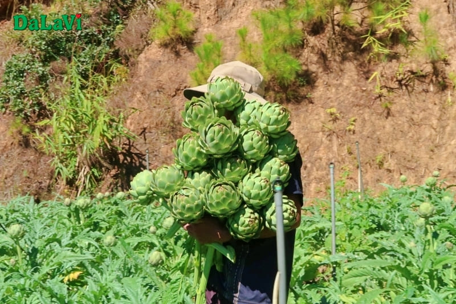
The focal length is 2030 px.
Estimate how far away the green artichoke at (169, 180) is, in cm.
547.2
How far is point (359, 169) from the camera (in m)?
13.175
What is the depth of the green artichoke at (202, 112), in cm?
547.6
